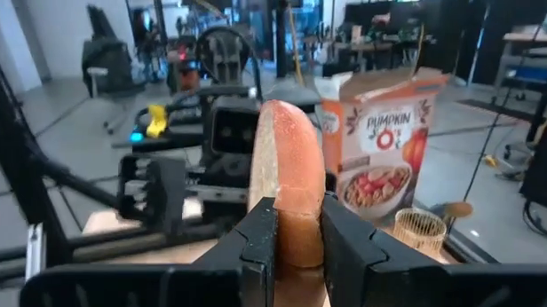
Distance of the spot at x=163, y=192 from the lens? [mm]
233 millimetres from the camera.
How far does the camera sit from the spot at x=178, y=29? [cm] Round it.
It's roughly 448 centimetres from the lens.
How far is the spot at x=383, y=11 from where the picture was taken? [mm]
The spot at x=383, y=11 sits about 4456 millimetres away.
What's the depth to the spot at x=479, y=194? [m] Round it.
Around 2.19 metres.
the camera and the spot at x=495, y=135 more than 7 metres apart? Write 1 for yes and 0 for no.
0
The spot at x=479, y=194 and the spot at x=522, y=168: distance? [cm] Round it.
roughly 61 centimetres
